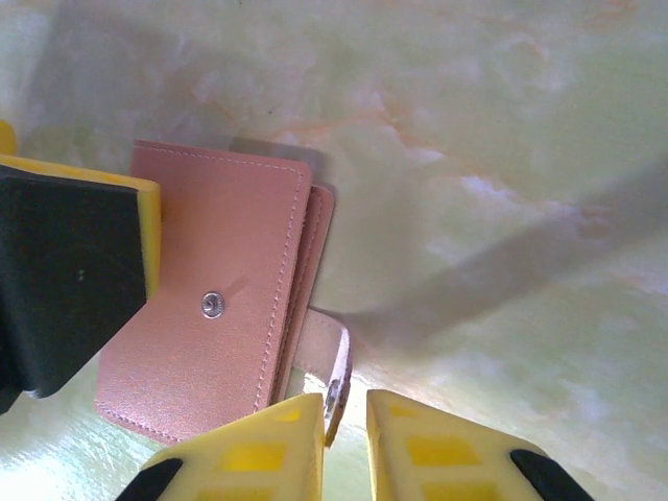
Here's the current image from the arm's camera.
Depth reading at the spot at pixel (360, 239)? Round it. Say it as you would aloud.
five inches

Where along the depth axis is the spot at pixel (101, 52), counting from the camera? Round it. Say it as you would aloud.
seven inches

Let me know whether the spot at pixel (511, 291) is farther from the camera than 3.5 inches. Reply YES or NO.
YES

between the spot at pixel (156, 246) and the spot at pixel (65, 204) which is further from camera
the spot at pixel (156, 246)

